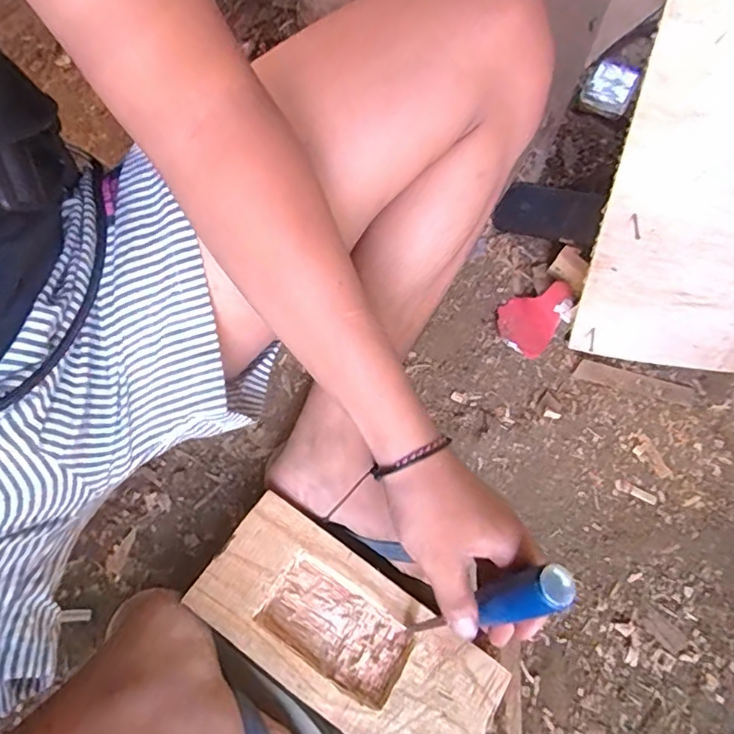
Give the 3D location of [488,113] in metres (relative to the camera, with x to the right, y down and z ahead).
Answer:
(0.078, -0.162, 0.358)

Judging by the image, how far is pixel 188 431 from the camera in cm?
37.4

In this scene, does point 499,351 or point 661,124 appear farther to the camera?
point 499,351

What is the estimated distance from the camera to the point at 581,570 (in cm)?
56.2

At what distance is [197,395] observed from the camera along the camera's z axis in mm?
362

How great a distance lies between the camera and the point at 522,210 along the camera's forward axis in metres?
0.695

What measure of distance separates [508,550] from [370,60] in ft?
1.000

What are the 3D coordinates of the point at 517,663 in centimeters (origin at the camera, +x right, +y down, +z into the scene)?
(14.0, 27.5, 51.8)

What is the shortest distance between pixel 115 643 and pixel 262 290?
0.305 m

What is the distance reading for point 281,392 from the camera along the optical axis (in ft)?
2.021

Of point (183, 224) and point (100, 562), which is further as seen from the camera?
point (100, 562)

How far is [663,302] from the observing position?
0.560m

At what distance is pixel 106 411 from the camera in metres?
0.347

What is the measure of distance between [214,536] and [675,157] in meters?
0.527

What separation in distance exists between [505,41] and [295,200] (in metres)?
0.160

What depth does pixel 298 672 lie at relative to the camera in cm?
45.5

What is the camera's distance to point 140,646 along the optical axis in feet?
1.393

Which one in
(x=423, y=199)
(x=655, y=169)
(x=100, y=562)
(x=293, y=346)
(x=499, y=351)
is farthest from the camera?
(x=499, y=351)

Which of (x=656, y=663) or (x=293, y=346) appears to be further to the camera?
(x=656, y=663)

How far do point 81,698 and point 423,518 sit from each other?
0.281m

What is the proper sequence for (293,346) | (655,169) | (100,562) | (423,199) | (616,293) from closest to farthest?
(293,346)
(423,199)
(655,169)
(100,562)
(616,293)

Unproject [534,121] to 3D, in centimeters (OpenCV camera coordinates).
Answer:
(11.3, -16.6, 37.7)

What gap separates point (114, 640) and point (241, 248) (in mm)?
324
